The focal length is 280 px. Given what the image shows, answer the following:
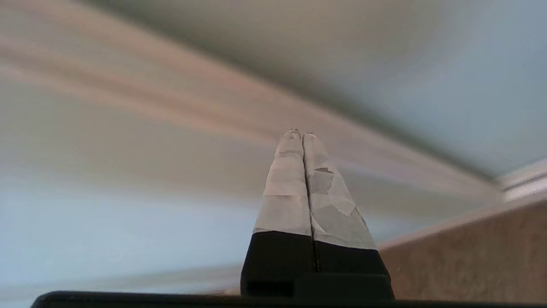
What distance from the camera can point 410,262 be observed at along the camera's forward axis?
26.36 inches

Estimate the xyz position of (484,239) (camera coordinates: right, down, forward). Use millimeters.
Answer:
(441, 178, 572)

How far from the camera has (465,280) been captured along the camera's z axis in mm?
583

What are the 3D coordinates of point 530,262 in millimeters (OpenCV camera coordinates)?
(486, 204, 517)

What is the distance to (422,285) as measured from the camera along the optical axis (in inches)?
25.19

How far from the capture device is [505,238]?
55.0cm

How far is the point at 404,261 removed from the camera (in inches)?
26.76

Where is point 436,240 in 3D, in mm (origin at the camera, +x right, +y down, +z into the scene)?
(377, 200, 639)

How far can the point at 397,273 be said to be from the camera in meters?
0.685

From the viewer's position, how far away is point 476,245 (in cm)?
58.1

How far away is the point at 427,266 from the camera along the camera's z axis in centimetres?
64.0

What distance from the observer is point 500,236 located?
1.824 ft
